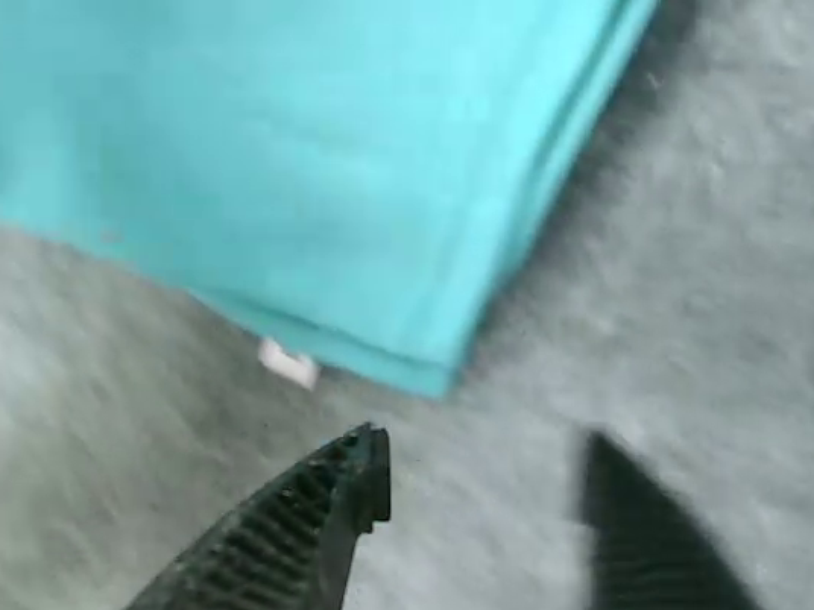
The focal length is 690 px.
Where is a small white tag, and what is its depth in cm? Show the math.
Position in the image: (286, 363)
Endpoints: (258, 348), (316, 377)
Apparent size = sqrt((316 - 258)^2 + (377 - 348)^2) = 65 px
Physical size: about 1.8 cm
Distance = focal length * physical size / apparent size = 690 * 1.8 / 65 = 19.1 cm
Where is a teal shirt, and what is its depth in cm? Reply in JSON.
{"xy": [260, 137], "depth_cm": 17.8}
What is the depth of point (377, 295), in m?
0.184
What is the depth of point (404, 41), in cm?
16.5
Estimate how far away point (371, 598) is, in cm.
20.7
